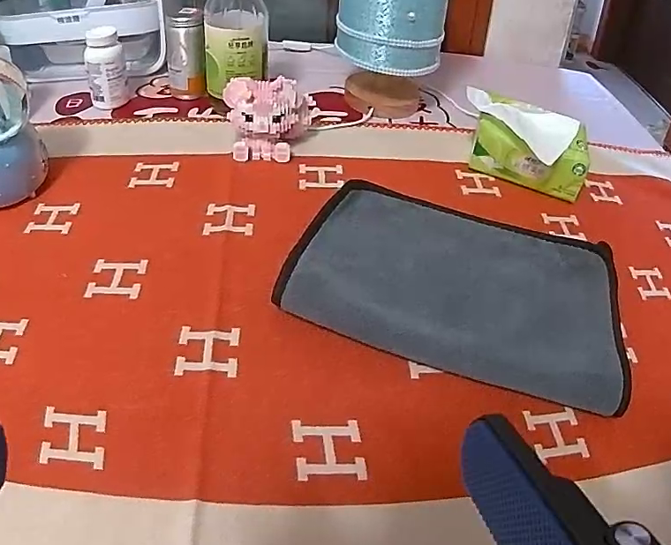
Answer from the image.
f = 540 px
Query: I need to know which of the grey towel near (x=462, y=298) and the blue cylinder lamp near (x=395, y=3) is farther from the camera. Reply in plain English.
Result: As for the grey towel near (x=462, y=298) and the blue cylinder lamp near (x=395, y=3), the farther away is the blue cylinder lamp.
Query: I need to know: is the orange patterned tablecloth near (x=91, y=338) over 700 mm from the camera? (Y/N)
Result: N.
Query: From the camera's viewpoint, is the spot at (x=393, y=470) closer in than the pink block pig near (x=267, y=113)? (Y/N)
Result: Y.
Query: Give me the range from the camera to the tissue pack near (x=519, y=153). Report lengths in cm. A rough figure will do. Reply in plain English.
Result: The camera is separated from the tissue pack near (x=519, y=153) by 56 cm.
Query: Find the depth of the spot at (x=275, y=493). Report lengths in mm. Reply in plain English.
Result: The spot at (x=275, y=493) lies at roughly 326 mm from the camera.
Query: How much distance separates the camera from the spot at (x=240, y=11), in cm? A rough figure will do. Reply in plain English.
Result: From where the picture was taken, the spot at (x=240, y=11) is about 54 cm away.
